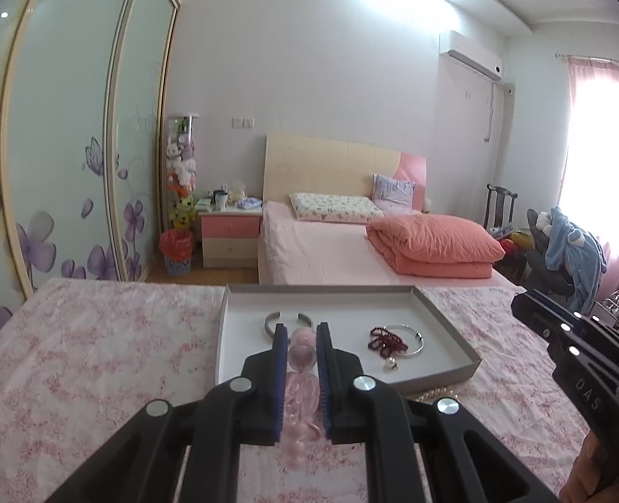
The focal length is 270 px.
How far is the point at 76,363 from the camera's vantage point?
0.23 meters

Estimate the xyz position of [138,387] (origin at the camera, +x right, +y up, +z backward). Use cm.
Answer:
(-19.3, -15.1, -23.5)

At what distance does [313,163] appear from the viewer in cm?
219.8

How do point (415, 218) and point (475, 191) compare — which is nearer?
point (415, 218)

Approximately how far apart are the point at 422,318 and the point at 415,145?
7.865 feet

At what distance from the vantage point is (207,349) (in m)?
0.32

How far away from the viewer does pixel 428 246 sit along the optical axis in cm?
124.8

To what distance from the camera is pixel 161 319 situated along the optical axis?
0.35 meters

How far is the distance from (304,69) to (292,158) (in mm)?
809

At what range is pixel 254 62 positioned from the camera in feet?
5.99

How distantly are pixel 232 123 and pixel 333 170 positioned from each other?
3.064ft

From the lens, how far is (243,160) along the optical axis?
7.019 ft

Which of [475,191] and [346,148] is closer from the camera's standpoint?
[346,148]

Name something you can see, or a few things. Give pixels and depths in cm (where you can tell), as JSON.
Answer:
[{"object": "grey tray", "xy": [446, 378], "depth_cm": 27.8}, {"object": "pink bead bracelet", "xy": [301, 378]}, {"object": "silver bangle", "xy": [412, 342]}]

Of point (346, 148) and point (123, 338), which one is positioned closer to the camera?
point (123, 338)

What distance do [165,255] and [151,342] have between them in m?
1.74

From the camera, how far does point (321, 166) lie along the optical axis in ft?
7.28

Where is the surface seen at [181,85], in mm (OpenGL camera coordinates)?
(-1034, 1381, -1768)
